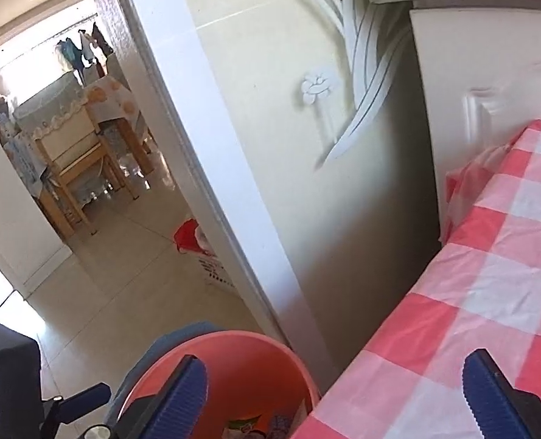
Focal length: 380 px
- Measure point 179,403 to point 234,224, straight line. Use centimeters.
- About 30.3 cm.
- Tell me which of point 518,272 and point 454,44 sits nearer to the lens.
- The closer one is point 518,272.
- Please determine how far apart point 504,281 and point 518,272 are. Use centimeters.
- ~1.4 cm
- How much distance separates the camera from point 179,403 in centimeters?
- I'd say 9.2 cm.
